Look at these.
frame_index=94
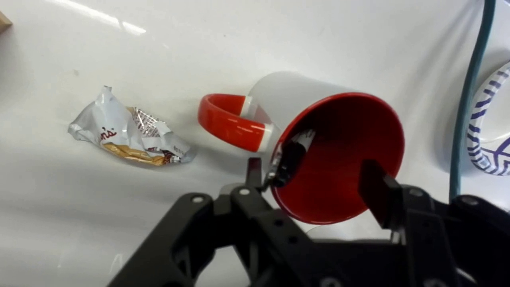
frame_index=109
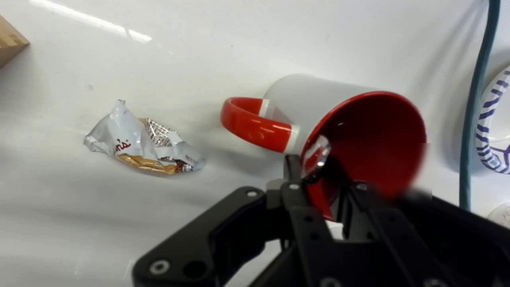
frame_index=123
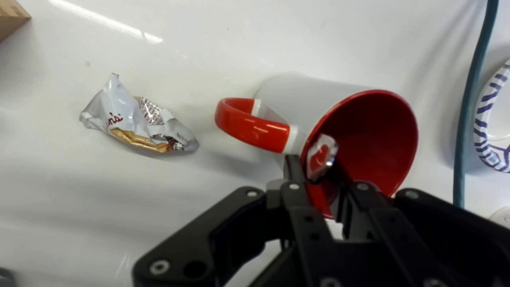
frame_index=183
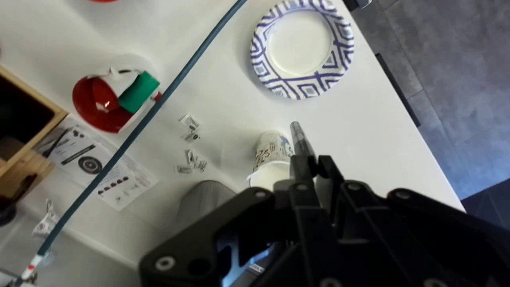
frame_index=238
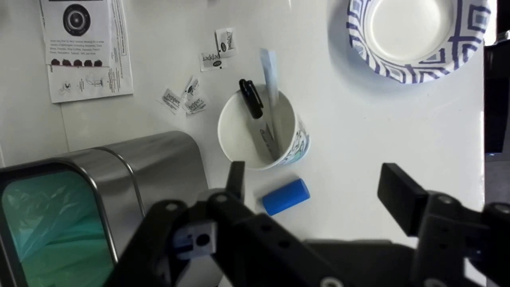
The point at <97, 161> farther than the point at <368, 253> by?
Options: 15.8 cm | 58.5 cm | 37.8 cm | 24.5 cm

15.8 cm

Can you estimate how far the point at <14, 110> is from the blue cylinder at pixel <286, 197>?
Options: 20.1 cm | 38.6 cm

38.6 cm

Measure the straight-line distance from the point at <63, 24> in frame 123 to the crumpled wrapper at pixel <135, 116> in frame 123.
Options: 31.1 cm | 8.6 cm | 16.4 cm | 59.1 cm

8.6 cm

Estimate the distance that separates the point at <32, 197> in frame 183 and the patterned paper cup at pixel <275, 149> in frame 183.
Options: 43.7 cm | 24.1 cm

43.7 cm

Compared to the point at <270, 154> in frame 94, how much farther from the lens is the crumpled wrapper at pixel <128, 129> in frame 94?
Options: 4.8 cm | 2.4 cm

4.8 cm

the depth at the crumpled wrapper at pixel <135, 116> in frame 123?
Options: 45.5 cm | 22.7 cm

22.7 cm

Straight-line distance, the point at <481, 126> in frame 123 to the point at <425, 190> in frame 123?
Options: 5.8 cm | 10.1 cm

10.1 cm

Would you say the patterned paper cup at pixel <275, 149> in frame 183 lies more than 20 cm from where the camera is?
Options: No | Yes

Yes

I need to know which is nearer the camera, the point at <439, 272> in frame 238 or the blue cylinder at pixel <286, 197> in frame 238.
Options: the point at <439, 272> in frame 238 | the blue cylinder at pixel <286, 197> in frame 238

the point at <439, 272> in frame 238

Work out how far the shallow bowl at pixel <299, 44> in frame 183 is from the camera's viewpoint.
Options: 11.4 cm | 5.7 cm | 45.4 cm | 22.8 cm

45.4 cm

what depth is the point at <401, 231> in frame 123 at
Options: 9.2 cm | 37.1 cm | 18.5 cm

9.2 cm

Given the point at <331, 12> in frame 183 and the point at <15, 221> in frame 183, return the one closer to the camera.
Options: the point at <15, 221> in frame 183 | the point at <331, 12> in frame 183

the point at <331, 12> in frame 183

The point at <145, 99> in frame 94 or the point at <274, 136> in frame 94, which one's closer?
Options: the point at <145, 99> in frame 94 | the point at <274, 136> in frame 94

the point at <274, 136> in frame 94

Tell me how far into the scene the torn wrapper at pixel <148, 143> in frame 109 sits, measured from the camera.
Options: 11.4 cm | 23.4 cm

23.4 cm

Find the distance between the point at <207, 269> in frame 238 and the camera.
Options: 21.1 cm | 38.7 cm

38.7 cm

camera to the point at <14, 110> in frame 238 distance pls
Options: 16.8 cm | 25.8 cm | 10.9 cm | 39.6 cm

39.6 cm

